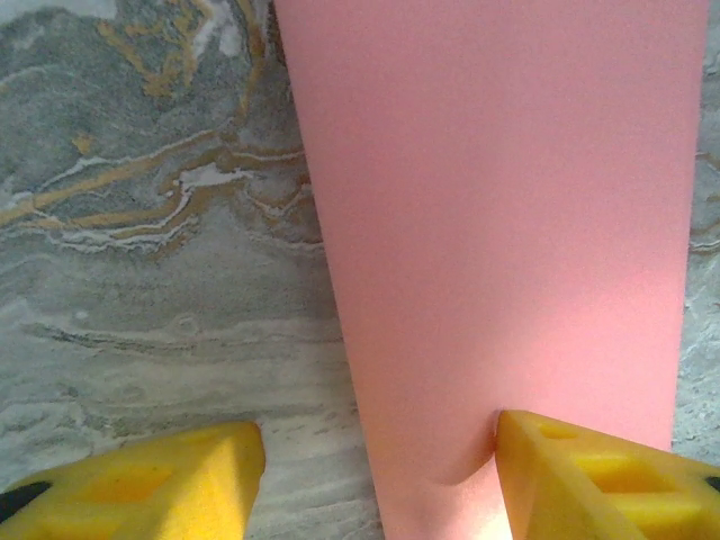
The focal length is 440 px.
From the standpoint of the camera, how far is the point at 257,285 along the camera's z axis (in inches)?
3.24

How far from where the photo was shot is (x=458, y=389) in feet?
0.323

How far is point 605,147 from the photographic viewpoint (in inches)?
3.66

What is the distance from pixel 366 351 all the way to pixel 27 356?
60 millimetres

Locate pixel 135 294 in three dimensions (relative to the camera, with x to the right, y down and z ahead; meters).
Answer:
(-0.040, 0.004, 0.077)

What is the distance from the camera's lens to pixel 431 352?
0.095 metres

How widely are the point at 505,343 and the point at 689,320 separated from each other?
6.1 cm

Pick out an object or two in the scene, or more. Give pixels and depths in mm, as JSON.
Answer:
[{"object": "paper", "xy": [495, 225], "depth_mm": 90}]

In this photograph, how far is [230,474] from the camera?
80 millimetres

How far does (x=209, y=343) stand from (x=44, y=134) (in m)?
0.043

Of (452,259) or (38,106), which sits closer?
(38,106)

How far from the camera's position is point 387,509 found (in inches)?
4.11

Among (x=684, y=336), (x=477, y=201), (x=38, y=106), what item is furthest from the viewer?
(x=684, y=336)

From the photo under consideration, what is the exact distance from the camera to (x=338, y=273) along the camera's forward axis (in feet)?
0.277

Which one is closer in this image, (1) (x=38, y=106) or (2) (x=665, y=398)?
(1) (x=38, y=106)

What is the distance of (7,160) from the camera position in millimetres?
66

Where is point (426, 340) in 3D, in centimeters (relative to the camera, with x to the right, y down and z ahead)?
(1.3, 1.5, 9.4)

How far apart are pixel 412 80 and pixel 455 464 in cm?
8.5
